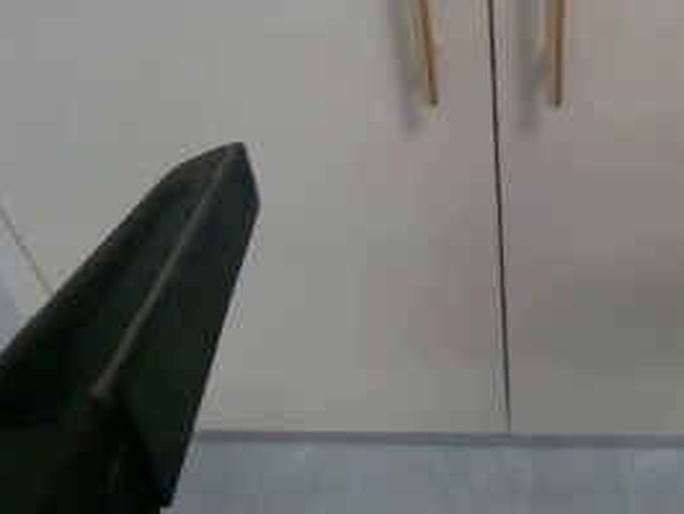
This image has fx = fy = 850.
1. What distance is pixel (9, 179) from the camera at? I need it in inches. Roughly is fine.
26 inches or so.
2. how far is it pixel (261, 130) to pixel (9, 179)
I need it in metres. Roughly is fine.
My estimate is 0.21 metres.
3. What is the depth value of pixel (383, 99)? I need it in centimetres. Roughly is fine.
55 centimetres, roughly.
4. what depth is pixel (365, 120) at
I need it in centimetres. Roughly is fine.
The depth is 57 centimetres.
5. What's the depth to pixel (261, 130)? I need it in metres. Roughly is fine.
I'd estimate 0.59 metres.
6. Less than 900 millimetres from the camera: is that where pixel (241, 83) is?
yes
